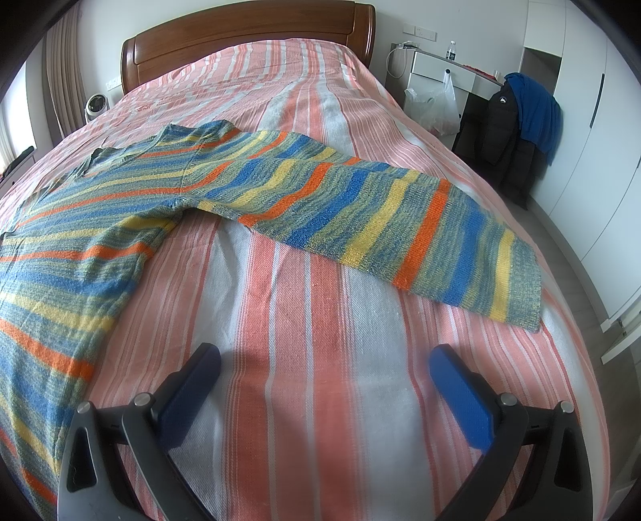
pixel (268, 171) depth estimate: 17.4 cm
pixel (216, 445) depth (from camera): 7.0 cm
pixel (352, 237) z-depth: 13.2 cm
distance from camera to pixel (265, 340): 10.1 cm
depth order pixel (294, 419) vs pixel (298, 275) - farther: Pixel (298, 275)
distance pixel (294, 419) to pixel (216, 445): 3.3 cm
pixel (406, 185) depth: 15.6 cm
